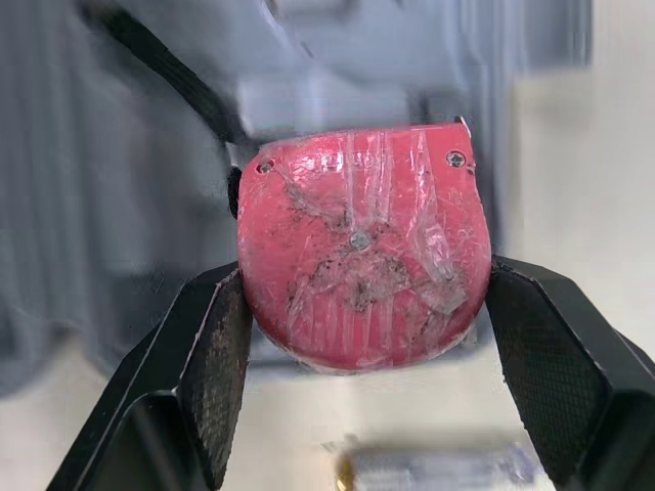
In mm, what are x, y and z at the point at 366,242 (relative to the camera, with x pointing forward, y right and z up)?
(84, 8, 1)

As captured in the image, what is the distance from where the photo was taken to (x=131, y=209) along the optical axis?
109 millimetres

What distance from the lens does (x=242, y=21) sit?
4.25 inches

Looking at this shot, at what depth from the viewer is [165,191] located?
110 millimetres

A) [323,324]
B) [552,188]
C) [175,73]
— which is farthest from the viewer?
[552,188]

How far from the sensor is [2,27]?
97mm

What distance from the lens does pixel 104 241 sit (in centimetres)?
10.6

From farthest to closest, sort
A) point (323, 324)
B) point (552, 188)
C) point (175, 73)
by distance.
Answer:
point (552, 188) > point (175, 73) > point (323, 324)

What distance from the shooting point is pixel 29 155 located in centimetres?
10.1

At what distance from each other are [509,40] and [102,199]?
12.0cm

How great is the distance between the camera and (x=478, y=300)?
0.086 meters

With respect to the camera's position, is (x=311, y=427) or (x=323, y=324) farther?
(x=311, y=427)

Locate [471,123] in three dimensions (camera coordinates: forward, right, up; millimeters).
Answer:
(114, 41, 35)

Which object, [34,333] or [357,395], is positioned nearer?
[34,333]

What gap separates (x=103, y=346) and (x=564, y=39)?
6.24 inches

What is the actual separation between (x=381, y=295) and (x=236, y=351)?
0.033 meters

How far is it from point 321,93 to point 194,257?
0.190ft

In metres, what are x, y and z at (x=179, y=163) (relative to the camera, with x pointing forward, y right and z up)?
(0.109, -0.041, 0.023)

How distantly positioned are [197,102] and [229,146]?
14 millimetres

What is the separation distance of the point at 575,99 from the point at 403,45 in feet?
0.186

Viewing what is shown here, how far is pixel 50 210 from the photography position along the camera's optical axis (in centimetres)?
10.2

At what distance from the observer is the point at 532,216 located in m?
0.125

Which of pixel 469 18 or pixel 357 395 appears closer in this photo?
pixel 469 18
